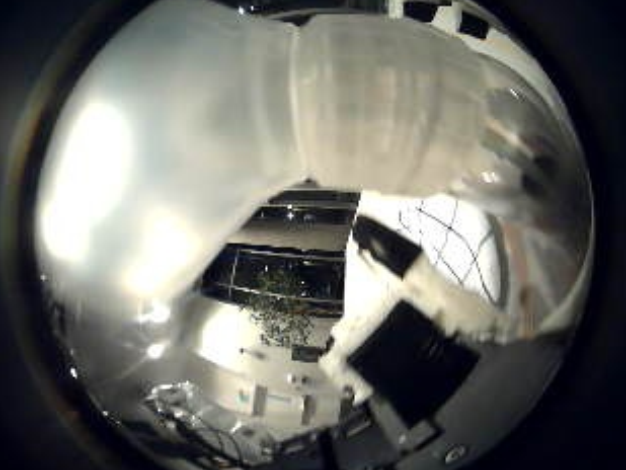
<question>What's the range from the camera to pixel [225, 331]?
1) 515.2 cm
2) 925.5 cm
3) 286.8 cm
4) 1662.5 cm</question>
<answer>3)</answer>
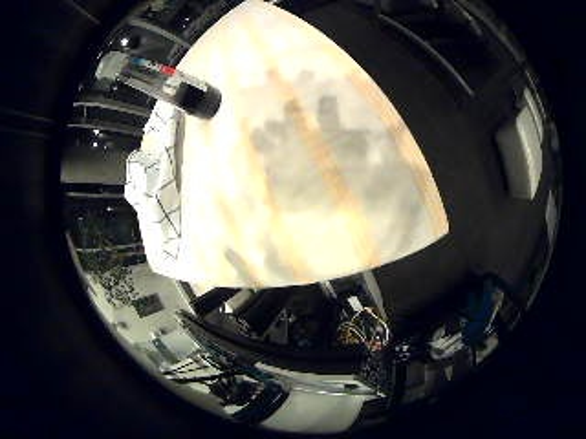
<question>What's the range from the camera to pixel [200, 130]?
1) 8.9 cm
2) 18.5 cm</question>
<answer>2)</answer>
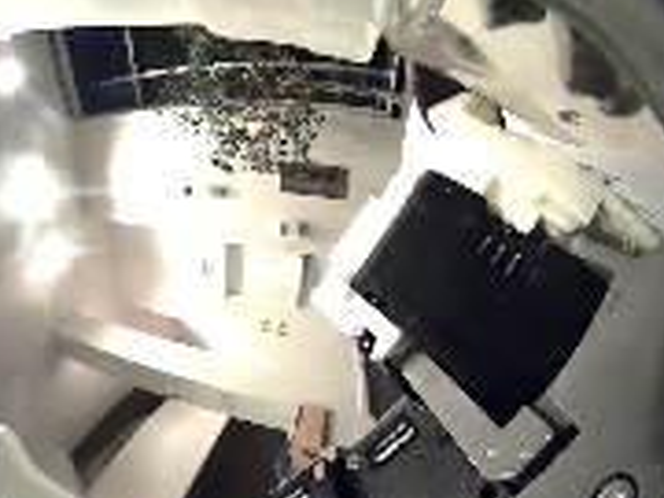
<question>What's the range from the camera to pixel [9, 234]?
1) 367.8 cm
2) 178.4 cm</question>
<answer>2)</answer>
